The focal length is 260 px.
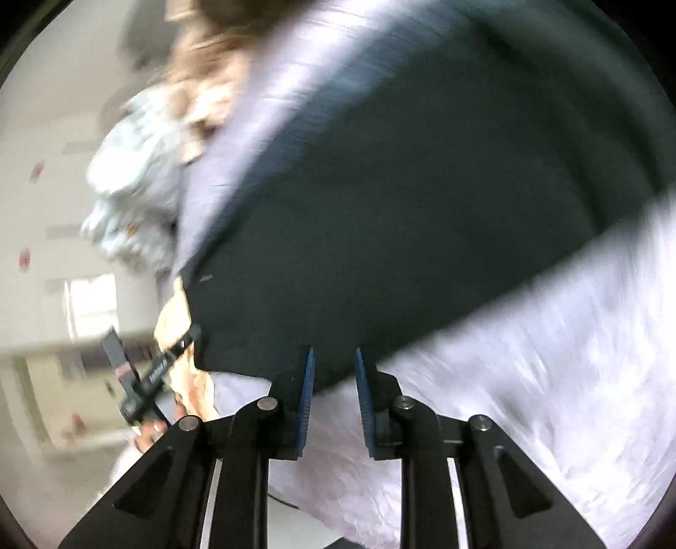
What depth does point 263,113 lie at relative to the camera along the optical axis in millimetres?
234

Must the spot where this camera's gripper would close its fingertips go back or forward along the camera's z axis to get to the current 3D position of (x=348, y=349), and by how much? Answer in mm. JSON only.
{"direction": "forward", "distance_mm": 46}

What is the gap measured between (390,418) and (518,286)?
8.4cm

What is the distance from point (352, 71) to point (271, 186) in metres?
0.124

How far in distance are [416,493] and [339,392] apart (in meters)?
0.157

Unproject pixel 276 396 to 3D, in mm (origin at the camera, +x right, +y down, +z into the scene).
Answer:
(-20, 39, 88)

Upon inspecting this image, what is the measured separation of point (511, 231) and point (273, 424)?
0.408ft

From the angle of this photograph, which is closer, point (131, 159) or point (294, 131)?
point (294, 131)

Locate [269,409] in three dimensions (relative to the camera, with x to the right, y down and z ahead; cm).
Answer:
(-2.0, 3.9, 7.6)

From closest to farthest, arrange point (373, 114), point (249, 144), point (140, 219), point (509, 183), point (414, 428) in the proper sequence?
1. point (414, 428)
2. point (509, 183)
3. point (373, 114)
4. point (249, 144)
5. point (140, 219)

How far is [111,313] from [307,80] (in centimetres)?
181.0

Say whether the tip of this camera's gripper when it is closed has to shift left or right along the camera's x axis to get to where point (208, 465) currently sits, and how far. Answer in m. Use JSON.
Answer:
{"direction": "left", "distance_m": 0.037}

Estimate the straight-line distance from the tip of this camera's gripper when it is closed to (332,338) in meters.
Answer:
0.054

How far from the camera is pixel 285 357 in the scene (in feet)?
0.750

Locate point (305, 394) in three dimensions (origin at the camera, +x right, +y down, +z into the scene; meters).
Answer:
(-0.009, 0.039, 0.089)

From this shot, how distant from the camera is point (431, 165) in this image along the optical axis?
117mm

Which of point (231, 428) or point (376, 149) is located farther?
point (376, 149)

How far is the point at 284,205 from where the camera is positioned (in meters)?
0.204

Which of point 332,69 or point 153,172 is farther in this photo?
point 153,172

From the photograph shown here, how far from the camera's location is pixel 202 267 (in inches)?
13.42

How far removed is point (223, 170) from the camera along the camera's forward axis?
30.7 centimetres

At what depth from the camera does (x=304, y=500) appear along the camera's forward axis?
261 millimetres

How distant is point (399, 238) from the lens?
5.42 inches

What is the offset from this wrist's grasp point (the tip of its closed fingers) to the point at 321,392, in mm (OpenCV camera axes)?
(-9, 54, 82)

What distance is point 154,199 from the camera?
389mm

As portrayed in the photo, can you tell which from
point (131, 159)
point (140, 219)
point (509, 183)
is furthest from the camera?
point (140, 219)
